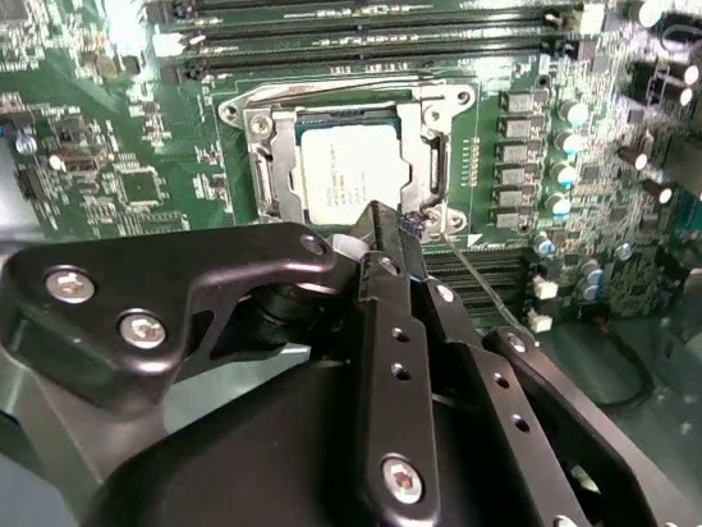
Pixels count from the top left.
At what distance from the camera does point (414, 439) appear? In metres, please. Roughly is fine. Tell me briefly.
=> In camera coordinates, point (414, 439) has a depth of 0.07 m.
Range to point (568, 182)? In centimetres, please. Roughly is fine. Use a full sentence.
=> The estimated depth of point (568, 182) from the camera is 21 cm.
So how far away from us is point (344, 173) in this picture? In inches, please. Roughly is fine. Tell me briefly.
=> From the lens, point (344, 173) is about 8 in away.
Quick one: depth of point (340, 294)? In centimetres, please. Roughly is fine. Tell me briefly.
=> Point (340, 294) sits 11 cm from the camera.
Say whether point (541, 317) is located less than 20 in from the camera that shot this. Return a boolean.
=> True
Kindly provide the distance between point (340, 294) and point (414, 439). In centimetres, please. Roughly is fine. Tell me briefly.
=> Between point (340, 294) and point (414, 439), the distance is 5 cm.
